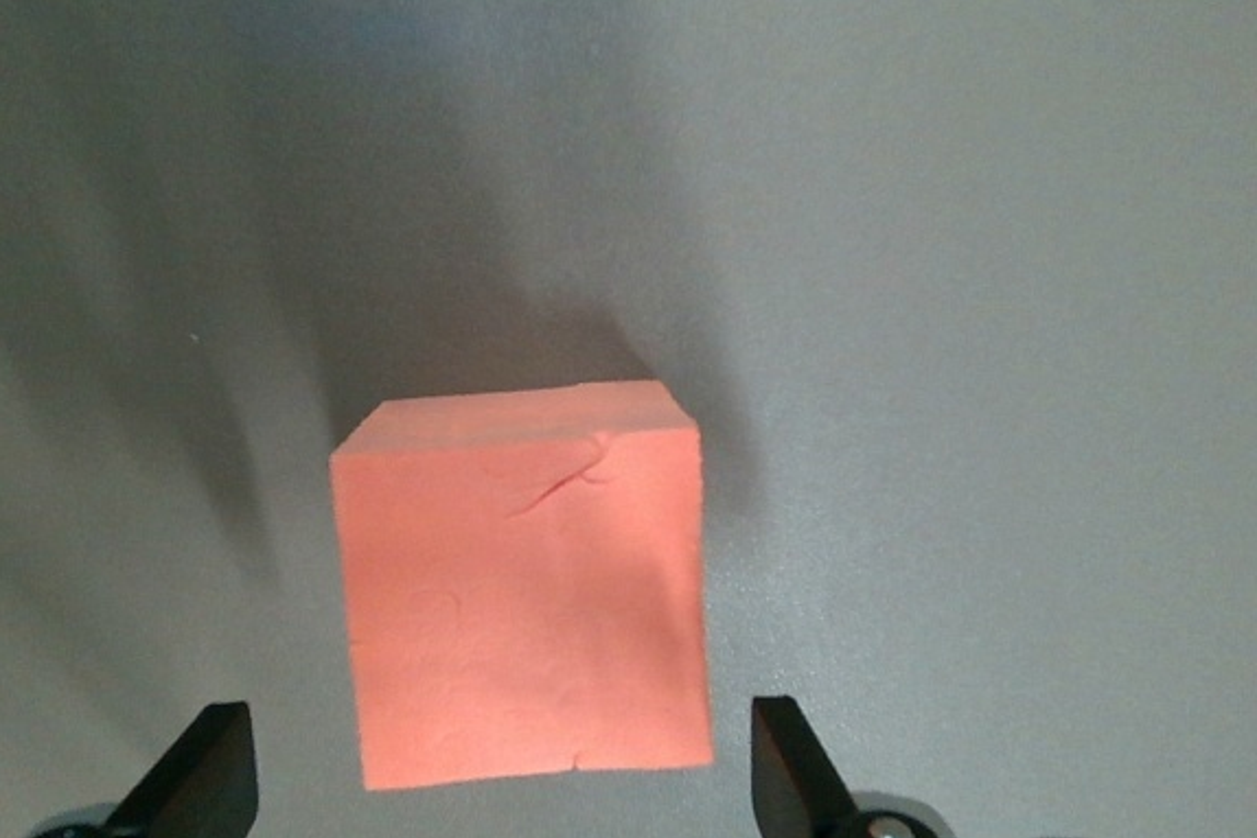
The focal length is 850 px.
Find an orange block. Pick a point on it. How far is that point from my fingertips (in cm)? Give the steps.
Where the fingertips would meet: pixel (506, 729), depth ≈ 16.4 cm
Orange block: pixel (520, 528), depth ≈ 14.3 cm
Forward = object depth - fingertip depth = 14.3 - 16.4 = -2.1 cm
Right of the fingertips ≈ 0.4 cm
Down from the fingertips ≈ -4.2 cm
Distance = √(forward² + right² + down²) = √((-2.1)² + 0.4² + (-4.2)²) = 4.7 cm
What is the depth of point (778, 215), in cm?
18.2
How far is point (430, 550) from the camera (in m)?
0.143
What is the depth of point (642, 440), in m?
0.140
